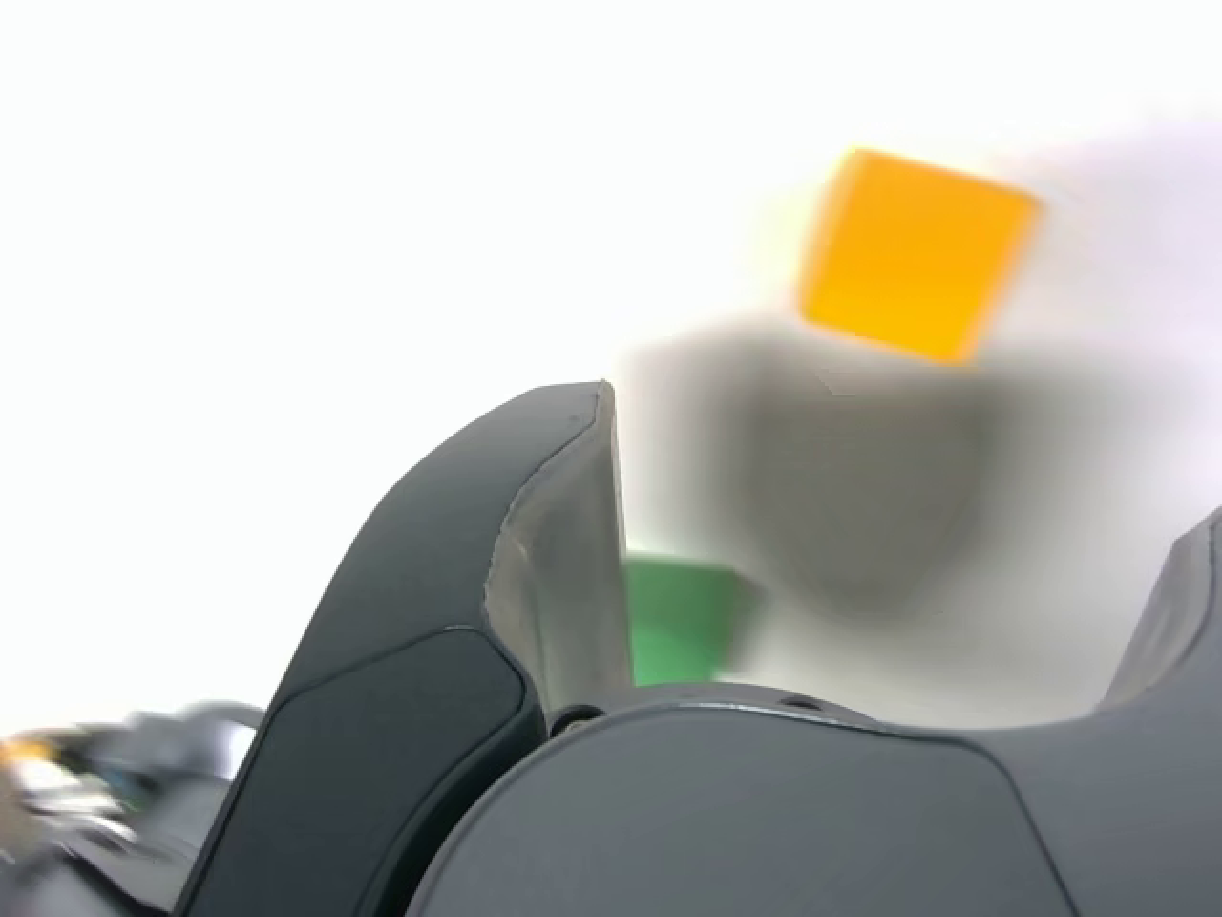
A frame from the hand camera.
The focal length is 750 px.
the yellow cube near <919, 243> width, estimated	42 mm
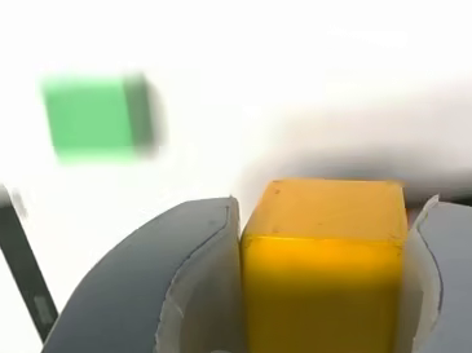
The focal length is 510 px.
the green block near <100, 119> width, estimated	36 mm
